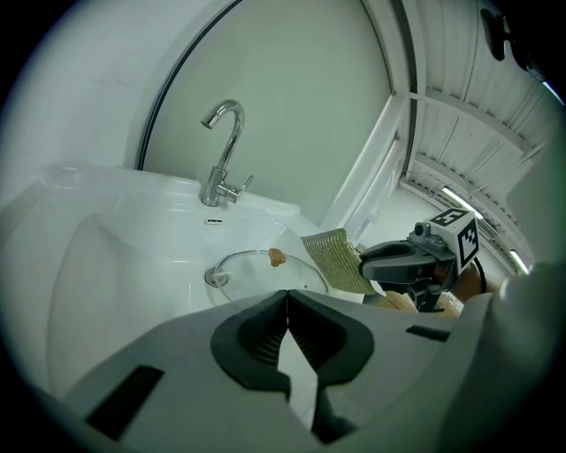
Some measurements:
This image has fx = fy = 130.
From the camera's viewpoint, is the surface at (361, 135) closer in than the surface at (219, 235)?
No.

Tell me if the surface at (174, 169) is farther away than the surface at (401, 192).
No.

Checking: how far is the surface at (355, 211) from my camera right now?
2181 mm.

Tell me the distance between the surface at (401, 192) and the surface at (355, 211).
2368 mm.

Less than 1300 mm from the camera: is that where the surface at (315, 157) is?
Yes.

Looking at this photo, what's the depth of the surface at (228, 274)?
365 mm.

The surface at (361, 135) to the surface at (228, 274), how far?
1552 mm.

